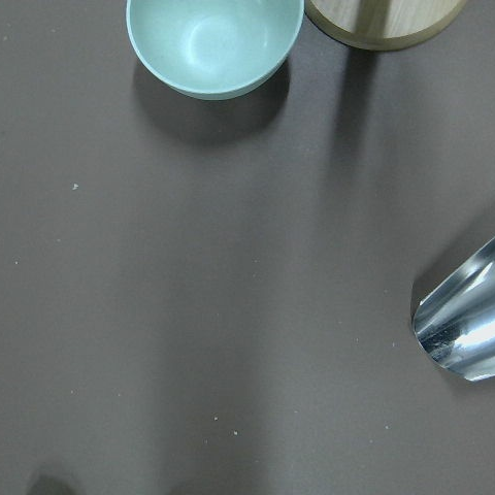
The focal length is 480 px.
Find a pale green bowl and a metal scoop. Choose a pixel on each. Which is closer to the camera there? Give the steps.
Pale green bowl: at (212, 48), depth ≈ 40.6 cm
Metal scoop: at (481, 324), depth ≈ 35.7 cm
Comparison: 35.7 < 40.6
Closer to the camera: metal scoop
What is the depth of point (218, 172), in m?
0.403
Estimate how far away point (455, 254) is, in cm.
37.6
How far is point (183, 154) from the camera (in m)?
0.408
